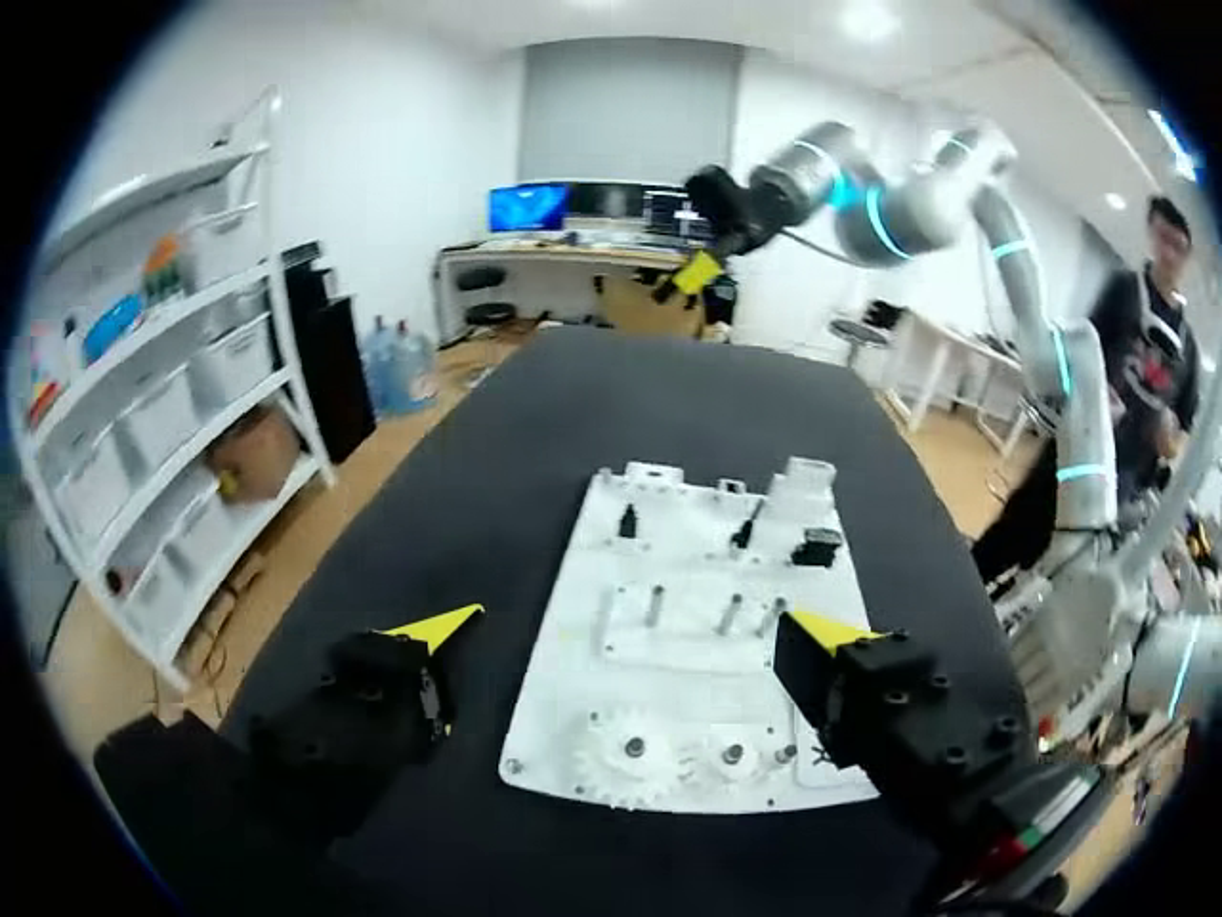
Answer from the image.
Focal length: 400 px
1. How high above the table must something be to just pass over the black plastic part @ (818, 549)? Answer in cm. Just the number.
4.8
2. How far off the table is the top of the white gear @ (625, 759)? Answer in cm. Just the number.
4.5
